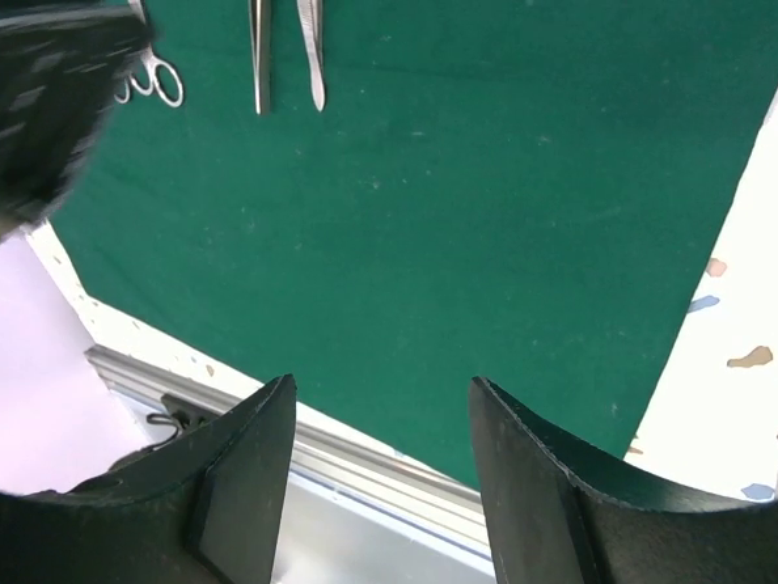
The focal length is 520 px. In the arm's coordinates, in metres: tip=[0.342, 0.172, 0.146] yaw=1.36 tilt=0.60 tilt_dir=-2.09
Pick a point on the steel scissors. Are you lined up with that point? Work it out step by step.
Steel scissors: pixel (153, 64)
Spot straight below the gripper: (542, 204)
Offset right in the image ≈ -0.255 m
Offset up in the image ≈ 0.026 m
Image right, in the arm's axes = (cos(yaw), sin(yaw)) = (cos(1.36), sin(1.36)) = (0.209, 0.978)
Image up, in the arm's axes = (-sin(yaw), cos(yaw)) = (-0.978, 0.209)
Move = offset right * image right + offset up * image up = -0.255 * (0.209, 0.978) + 0.026 * (-0.978, 0.209) = (-0.079, -0.244) m
Goal = tip + move = (0.342, 0.172) + (-0.079, -0.244) = (0.263, -0.072) m
Length of the move = sqrt((-0.079)^2 + (-0.244)^2) = 0.256 m
Lined up (within 0.02 m)? 0.256 >= 0.02, so no
